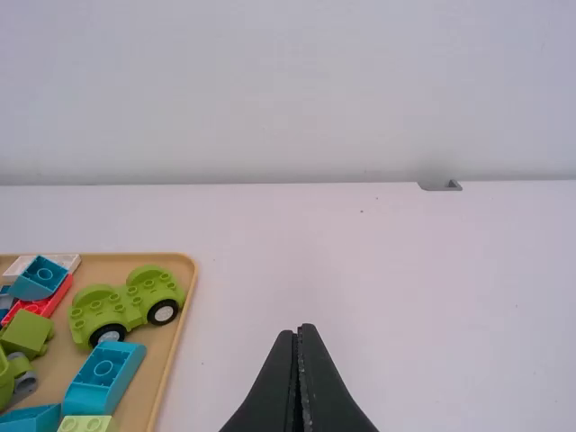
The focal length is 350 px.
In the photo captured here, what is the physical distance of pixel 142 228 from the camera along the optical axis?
1.507ft

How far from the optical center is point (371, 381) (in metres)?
0.284

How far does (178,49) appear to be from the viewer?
48.1cm

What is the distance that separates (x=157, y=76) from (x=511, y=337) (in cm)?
53.6

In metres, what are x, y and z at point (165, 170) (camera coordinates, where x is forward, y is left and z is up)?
(0.577, 0.215, 0.080)

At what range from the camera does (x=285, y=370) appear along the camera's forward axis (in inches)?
2.69

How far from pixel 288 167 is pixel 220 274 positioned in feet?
0.834

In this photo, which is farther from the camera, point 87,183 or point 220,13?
point 87,183

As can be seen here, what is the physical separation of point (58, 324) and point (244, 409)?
34.9cm

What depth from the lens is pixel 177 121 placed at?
535 mm

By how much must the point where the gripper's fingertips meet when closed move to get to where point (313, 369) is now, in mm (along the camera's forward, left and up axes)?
(-27, -3, 5)

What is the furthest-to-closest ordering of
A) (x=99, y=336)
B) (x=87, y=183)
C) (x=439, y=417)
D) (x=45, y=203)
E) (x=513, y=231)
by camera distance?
(x=87, y=183), (x=45, y=203), (x=513, y=231), (x=99, y=336), (x=439, y=417)

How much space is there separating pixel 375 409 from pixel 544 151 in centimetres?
54.0

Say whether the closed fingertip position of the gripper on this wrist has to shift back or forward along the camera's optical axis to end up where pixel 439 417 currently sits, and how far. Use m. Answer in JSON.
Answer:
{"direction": "forward", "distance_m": 0.166}

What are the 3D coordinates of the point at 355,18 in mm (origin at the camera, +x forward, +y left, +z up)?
(469, -81, 270)

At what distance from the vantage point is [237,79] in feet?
1.661

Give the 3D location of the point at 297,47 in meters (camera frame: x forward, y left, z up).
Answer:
(0.486, -0.002, 0.239)

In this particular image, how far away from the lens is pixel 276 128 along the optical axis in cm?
54.7

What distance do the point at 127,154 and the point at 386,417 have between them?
1.695ft

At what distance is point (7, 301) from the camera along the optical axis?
32.5cm

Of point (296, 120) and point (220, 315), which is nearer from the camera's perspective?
point (220, 315)

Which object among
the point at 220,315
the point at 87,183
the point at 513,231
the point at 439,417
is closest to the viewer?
the point at 439,417

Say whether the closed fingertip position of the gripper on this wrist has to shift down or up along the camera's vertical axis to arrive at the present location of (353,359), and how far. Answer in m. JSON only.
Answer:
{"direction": "down", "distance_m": 0.086}

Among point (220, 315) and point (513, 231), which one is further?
point (513, 231)

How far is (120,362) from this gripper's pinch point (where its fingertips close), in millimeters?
233

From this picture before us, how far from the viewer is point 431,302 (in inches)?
13.96

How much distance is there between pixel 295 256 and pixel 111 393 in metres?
0.226
